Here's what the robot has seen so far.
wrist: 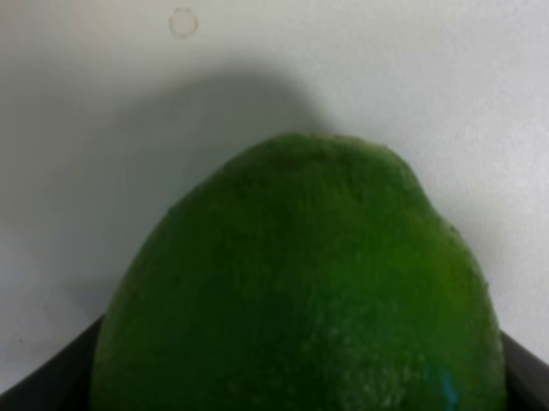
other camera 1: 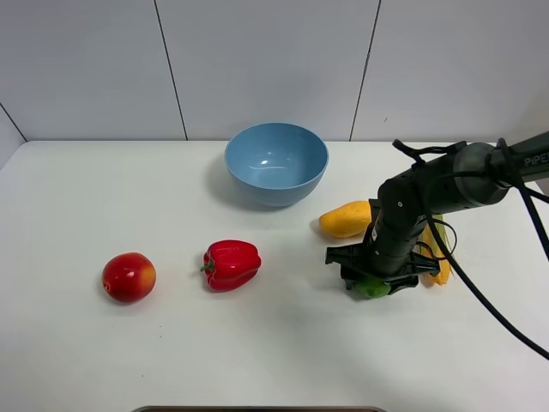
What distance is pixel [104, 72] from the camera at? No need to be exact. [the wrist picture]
4 inches from the camera.
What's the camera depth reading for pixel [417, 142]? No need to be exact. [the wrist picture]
That's 4 inches.
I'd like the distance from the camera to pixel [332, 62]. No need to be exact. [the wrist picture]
It's 4 inches away.
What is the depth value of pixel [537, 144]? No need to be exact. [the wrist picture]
Roughly 4 inches.
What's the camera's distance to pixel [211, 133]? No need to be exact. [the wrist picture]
Maybe 4 inches.
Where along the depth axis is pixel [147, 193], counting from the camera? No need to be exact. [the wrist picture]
5 inches.
